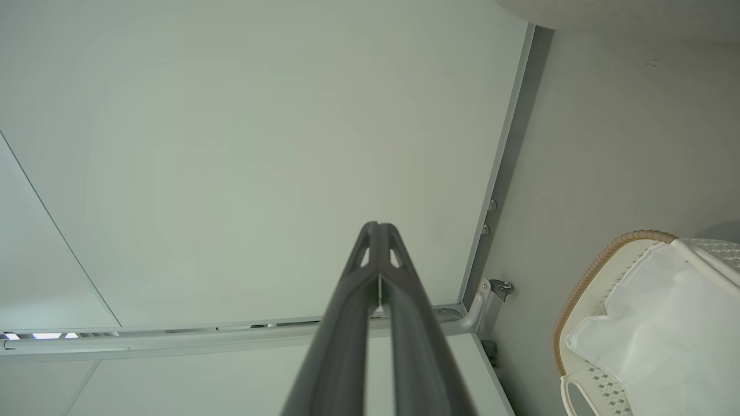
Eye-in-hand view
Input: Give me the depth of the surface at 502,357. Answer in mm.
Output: 881 mm from the camera.
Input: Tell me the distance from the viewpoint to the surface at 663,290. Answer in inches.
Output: I'd say 14.5 in.
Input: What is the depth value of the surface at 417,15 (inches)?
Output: The depth is 22.4 in.
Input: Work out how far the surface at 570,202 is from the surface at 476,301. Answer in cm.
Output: About 41.1 cm.
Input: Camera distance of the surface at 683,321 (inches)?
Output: Roughly 13.7 in from the viewpoint.
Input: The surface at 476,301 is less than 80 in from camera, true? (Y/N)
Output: Y
